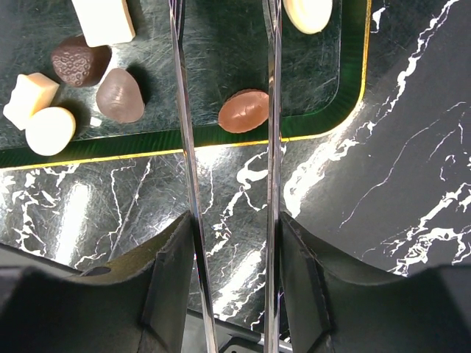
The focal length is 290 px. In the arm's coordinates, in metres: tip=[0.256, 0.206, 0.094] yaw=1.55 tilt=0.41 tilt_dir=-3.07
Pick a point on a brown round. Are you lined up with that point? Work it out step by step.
Brown round: pixel (244, 112)
Going straight down, the gripper lands at: (240, 155)
Offset right in the image ≈ 0.004 m
Offset up in the image ≈ 0.039 m
Image right, in the arm's axes = (cos(yaw), sin(yaw)) = (cos(1.55), sin(1.55)) = (0.021, 1.000)
Image up, in the arm's axes = (-sin(yaw), cos(yaw)) = (-1.000, 0.021)
Move = offset right * image right + offset up * image up = 0.004 * (0.021, 1.000) + 0.039 * (-1.000, 0.021) = (-0.039, 0.005) m
New position = tip + move = (0.256, 0.206) + (-0.039, 0.005) = (0.217, 0.211) m
Length of the move = sqrt((-0.039)^2 + 0.005^2) = 0.039 m
Lined up (within 0.02 m)? 0.039 >= 0.02, so no
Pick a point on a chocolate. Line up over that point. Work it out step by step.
Chocolate: pixel (81, 65)
Going straight down, the gripper lands at: (240, 155)
Offset right in the image ≈ -0.097 m
Offset up in the image ≈ 0.068 m
Image right, in the arm's axes = (cos(yaw), sin(yaw)) = (cos(1.55), sin(1.55)) = (0.021, 1.000)
Image up, in the arm's axes = (-sin(yaw), cos(yaw)) = (-1.000, 0.021)
Move = offset right * image right + offset up * image up = -0.097 * (0.021, 1.000) + 0.068 * (-1.000, 0.021) = (-0.070, -0.096) m
New position = tip + move = (0.256, 0.206) + (-0.070, -0.096) = (0.186, 0.110) m
Length of the move = sqrt((-0.070)^2 + (-0.096)^2) = 0.119 m
Lined up before the move (within 0.02 m)? 0.119 >= 0.02, so no
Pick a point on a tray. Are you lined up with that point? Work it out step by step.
Tray: pixel (324, 64)
Going straight down, the gripper lands at: (240, 155)
Offset right in the image ≈ 0.057 m
Offset up in the image ≈ 0.067 m
Image right, in the arm's axes = (cos(yaw), sin(yaw)) = (cos(1.55), sin(1.55)) = (0.021, 1.000)
Image up, in the arm's axes = (-sin(yaw), cos(yaw)) = (-1.000, 0.021)
Move = offset right * image right + offset up * image up = 0.057 * (0.021, 1.000) + 0.067 * (-1.000, 0.021) = (-0.066, 0.058) m
New position = tip + move = (0.256, 0.206) + (-0.066, 0.058) = (0.190, 0.264) m
Length of the move = sqrt((-0.066)^2 + 0.058^2) = 0.088 m
Lined up (within 0.02 m)? 0.088 >= 0.02, so no
